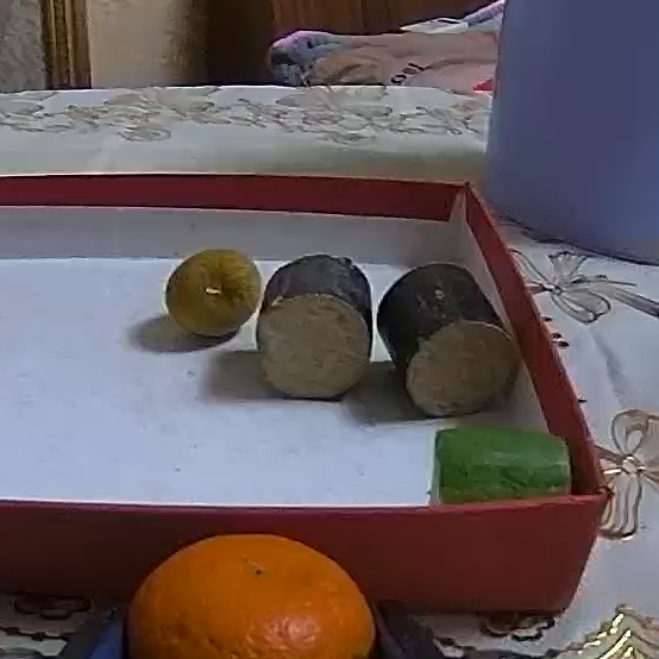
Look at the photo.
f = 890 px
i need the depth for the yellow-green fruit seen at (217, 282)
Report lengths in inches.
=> 10.9 inches
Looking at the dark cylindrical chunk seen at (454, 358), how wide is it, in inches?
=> 1.2 inches
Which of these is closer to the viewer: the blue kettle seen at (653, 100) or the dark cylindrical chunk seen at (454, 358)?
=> the dark cylindrical chunk
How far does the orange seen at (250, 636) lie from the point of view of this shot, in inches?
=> 4.8 inches
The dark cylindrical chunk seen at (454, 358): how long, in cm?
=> 4.5 centimetres
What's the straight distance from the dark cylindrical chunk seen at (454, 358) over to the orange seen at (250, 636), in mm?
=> 141 millimetres
